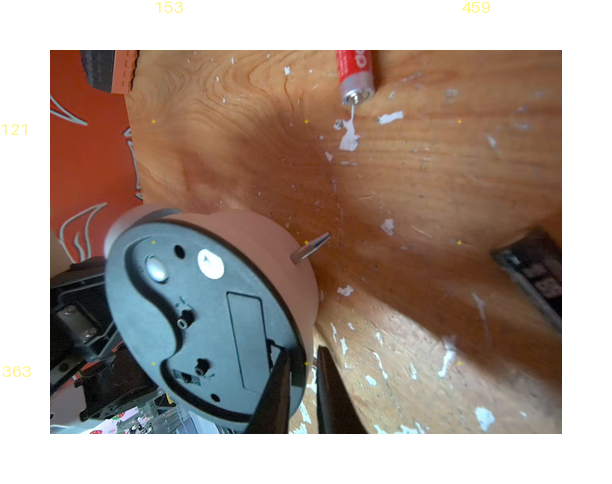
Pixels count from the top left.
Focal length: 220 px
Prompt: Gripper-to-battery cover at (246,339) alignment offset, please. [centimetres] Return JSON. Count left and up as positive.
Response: {"left_cm": 2.8, "up_cm": 0.3}

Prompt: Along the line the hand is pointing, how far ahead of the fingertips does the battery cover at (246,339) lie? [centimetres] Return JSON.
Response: {"estimate_cm": 0.7}

